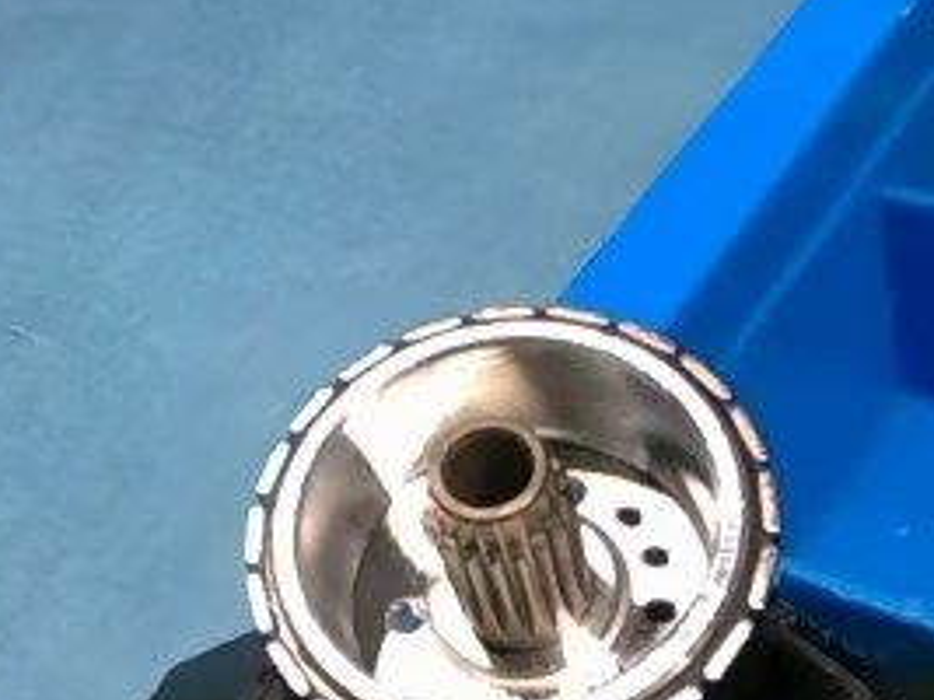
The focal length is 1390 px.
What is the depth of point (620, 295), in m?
0.14
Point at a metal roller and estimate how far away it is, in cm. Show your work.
Position in the image: (515, 526)
Edges: (249, 524), (750, 623)
Size in the image = √((750 − 249)² + (623 − 524)²) = 511 px
Real size ≈ 3.6 cm
Distance from the camera = focal length × real size ÷ size in the image = 1390 × 3.6 ÷ 511 = 9.8 cm
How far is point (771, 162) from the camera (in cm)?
15.1
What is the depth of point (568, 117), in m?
0.29
